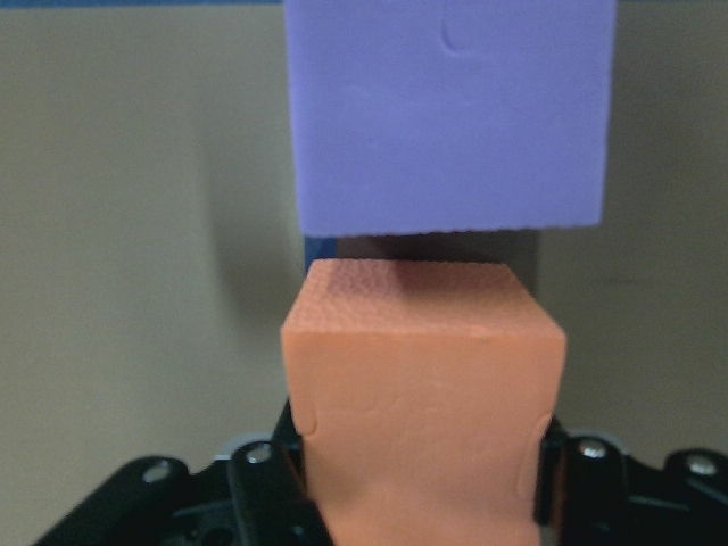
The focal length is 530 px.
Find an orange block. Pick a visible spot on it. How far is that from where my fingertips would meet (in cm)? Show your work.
Where the fingertips would meet: pixel (411, 400), depth ≈ 15.9 cm
Orange block: pixel (423, 364), depth ≈ 11.0 cm
Forward = object depth − fingertip depth = 11.0 − 15.9 = -4.9 cm
Right of the fingertips ≈ -0.1 cm
Down from the fingertips ≈ -1.9 cm
Straight-line distance = √(forward² + right² + down²) = √((-4.9)² + (-0.1)² + (-1.9)²) = 5.3 cm
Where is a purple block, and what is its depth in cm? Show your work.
Position in the image: (446, 114)
Edges: (292, 118), (607, 118)
Apparent span = 607 − 292 = 315 px
Physical span ≈ 5.7 cm
Depth = focal length × physical span / apparent span = 530 × 5.7 / 315 = 9.6 cm
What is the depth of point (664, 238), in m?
0.161
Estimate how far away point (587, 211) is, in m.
0.100
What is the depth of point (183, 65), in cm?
15.5
